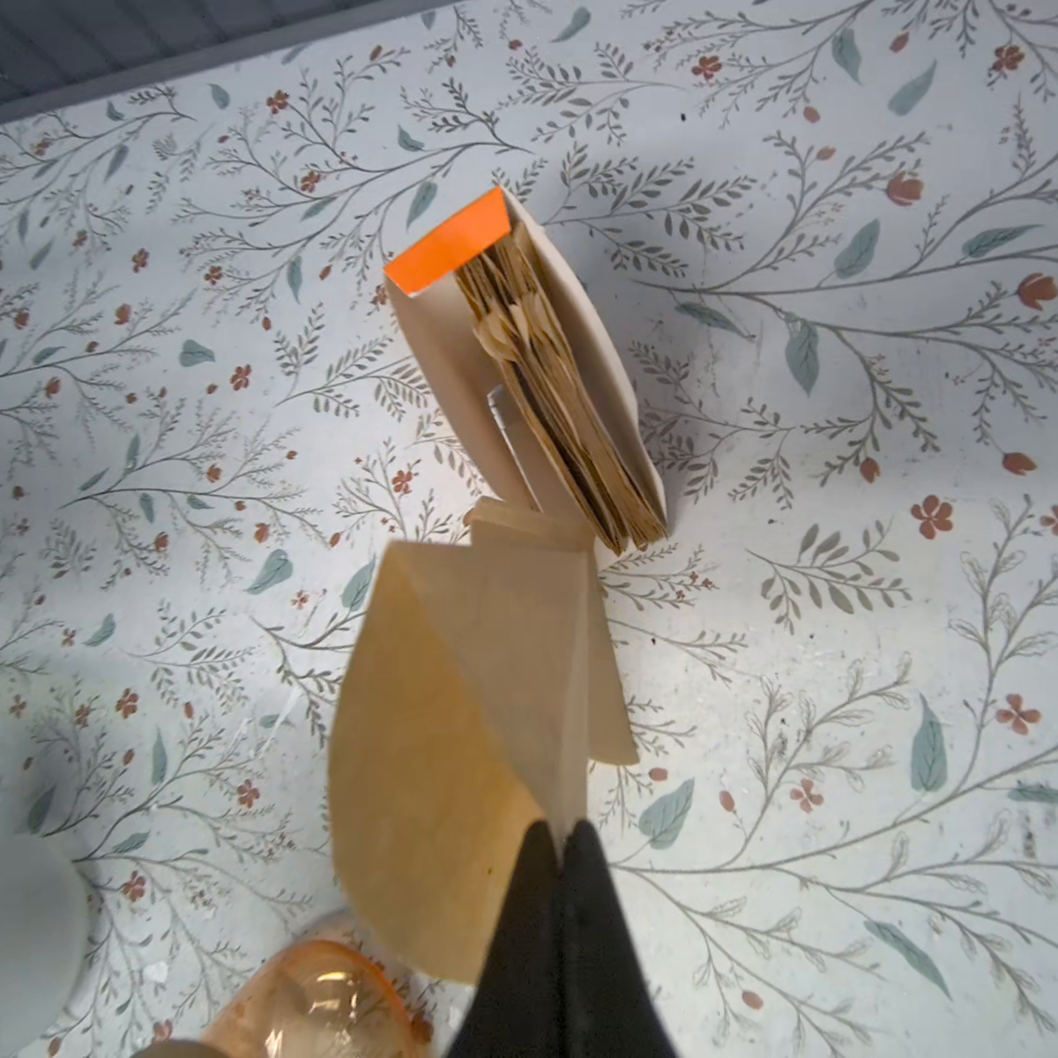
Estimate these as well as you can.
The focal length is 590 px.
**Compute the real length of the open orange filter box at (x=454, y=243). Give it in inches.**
Maybe 5.9 inches.

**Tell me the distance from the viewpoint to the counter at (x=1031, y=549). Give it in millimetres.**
It's 245 millimetres away.

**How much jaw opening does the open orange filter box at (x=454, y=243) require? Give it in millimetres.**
Somewhere near 67 millimetres.

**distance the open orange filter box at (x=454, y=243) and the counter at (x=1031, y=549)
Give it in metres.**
Just about 0.258 metres.

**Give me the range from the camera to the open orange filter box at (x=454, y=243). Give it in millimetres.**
The depth is 217 millimetres.

